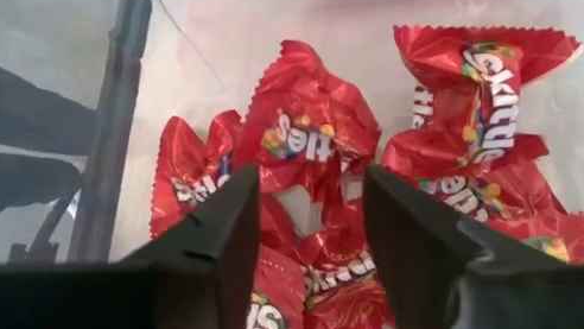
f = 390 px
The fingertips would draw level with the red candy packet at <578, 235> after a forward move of 2.0 centimetres.
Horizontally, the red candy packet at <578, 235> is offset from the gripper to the right.
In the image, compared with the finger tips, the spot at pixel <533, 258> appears lower.
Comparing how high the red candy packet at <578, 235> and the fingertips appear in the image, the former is lower.
